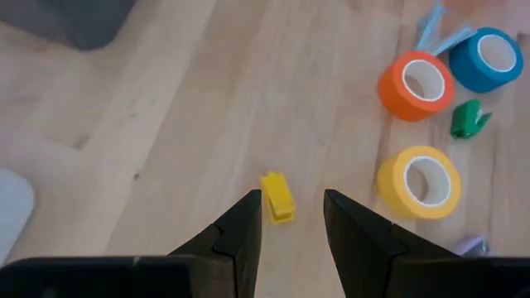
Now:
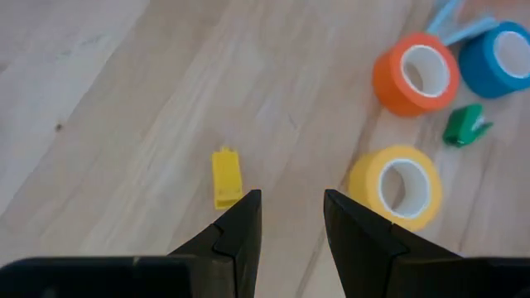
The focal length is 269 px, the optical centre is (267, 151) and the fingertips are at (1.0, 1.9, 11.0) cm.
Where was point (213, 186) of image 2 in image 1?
[268, 205]
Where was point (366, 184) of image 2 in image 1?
[393, 182]
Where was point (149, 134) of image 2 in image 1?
[207, 171]
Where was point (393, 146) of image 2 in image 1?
[410, 147]
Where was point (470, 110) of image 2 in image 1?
[470, 105]
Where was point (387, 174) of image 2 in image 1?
[410, 171]
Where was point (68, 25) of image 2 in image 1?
[130, 93]
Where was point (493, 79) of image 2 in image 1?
[483, 76]
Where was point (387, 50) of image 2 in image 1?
[387, 68]
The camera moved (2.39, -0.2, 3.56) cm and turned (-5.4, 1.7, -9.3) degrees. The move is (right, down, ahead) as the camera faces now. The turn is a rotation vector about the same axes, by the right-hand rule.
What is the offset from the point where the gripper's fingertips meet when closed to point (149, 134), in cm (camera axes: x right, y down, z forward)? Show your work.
Match in image 1: (207, 171)
Lens distortion: small
With the camera's turn undone = (207, 171) rotated by (5.4, -1.7, 9.3) degrees = (198, 135)
Shift in x = 198 − 149 = 49 px
Pixels from centre = 198 − 267 = -69 px
Depth = (focal length × move right − pixels from centre × move ahead) / shift = (269 × 2.39 − (-69) × 3.56) / 49 = (642.91 − (-245.64)) / 49 = 888.55 / 49 = 18.1 cm
Right of the camera = (x − centre x) × depth / focal length = (149 − 267) × 18.1 / 269 = -7.9 cm
Down from the camera = (y − centre y) × depth / focal length = (134 − 151) × 18.1 / 269 = -1.1 cm
From the fingertips = (right, down, depth) − fingertips = (-7.9, -1.1, 18.1) − (1.0, 1.9, 11.0) = (-8.9, -3.0, 7.1) cm
Between the fingers? no
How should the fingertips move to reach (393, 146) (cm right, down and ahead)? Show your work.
Match in image 1: (410, 147)
Lens distortion: small
With the camera's turn undone = (410, 147) rotated by (5.4, -1.7, 9.3) degrees = (401, 144)
Shift in x = 401 − 393 = 8 px, too small to triangulate
Depth by eye ≈ 19.2 cm
Right of the camera = (x − centre x) × depth / focal length = (393 − 267) × 19.2 / 269 = 9.0 cm
Down from the camera = (y − centre y) × depth / focal length = (146 − 151) × 19.2 / 269 = -0.4 cm
From the fingertips = (right, down, depth) − fingertips = (9.0, -0.4, 19.2) − (1.0, 1.9, 11.0) = (8.0, -2.3, 8.2) cm
Between the fingers? no
